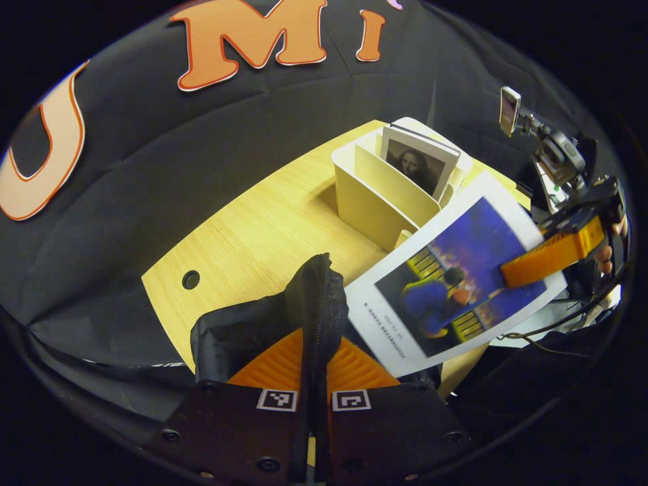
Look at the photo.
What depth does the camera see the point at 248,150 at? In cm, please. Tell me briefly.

The depth is 48.6 cm.

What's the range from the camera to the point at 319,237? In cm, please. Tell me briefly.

The depth is 50.7 cm.

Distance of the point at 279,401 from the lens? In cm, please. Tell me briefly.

It's 5.7 cm away.

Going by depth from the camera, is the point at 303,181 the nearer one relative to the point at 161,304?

no

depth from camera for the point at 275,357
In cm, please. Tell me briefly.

9.7 cm from the camera.

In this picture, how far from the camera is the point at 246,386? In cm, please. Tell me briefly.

Maybe 6.4 cm.

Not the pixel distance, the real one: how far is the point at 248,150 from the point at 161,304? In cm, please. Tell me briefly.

Straight line: 51.2 cm.

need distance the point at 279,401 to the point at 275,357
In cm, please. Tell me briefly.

~4.1 cm

